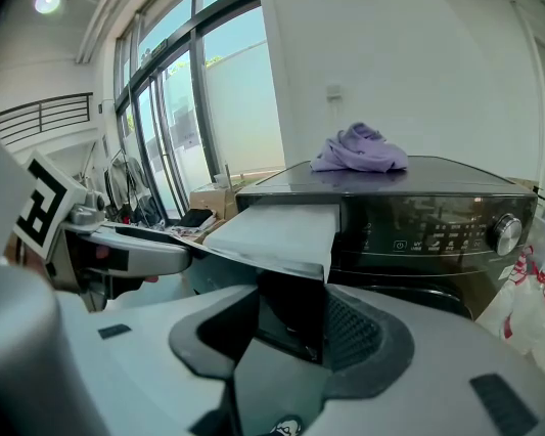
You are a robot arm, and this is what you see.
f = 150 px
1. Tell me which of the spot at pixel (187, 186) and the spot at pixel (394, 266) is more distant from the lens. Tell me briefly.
The spot at pixel (187, 186), I'd say.
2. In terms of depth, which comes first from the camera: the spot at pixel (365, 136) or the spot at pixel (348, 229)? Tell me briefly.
Closer: the spot at pixel (348, 229)
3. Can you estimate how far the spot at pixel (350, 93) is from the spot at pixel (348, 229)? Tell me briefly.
Around 0.949 m.
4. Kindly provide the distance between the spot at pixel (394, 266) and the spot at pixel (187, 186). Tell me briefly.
Best guess: 2.331 m.
